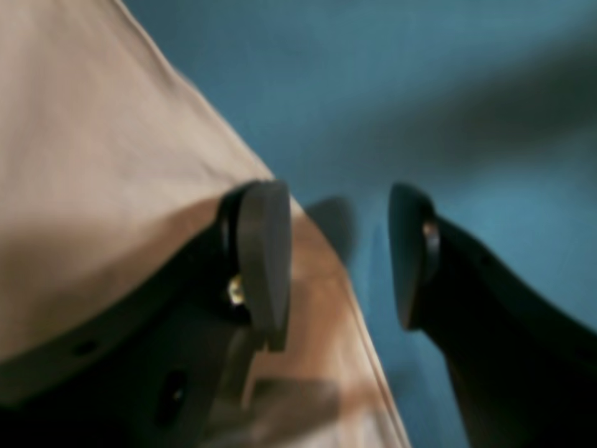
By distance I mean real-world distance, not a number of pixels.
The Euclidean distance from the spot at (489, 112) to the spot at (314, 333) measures 11.4 cm.
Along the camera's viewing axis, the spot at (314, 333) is 14.2 cm out.
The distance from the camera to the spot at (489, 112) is 12.8 cm.
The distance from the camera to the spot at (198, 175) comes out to 14.3 cm.
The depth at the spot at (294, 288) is 14.1 cm.
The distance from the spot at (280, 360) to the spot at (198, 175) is 8.3 cm.
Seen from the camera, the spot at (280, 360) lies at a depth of 14.4 cm.
